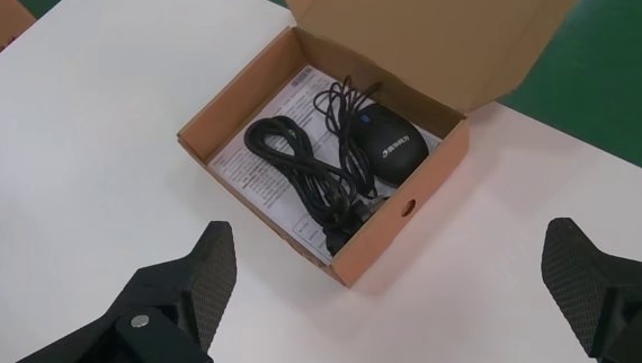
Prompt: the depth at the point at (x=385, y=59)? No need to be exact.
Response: 18 in

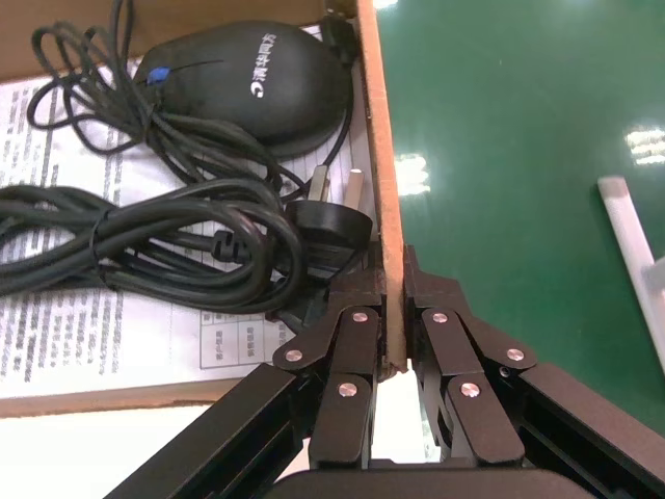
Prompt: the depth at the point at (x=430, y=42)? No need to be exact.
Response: 41 in

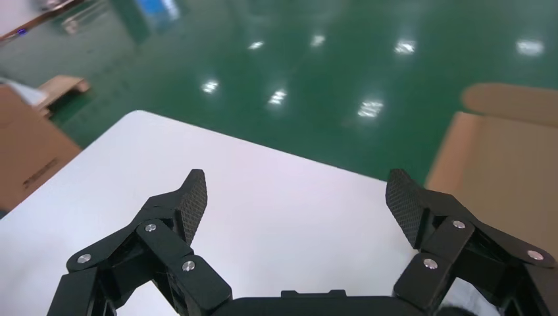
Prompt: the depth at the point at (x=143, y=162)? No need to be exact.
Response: 28 in

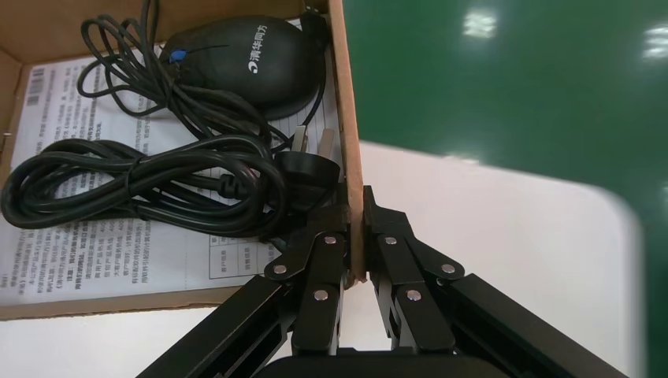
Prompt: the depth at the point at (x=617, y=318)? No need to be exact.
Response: 13 in

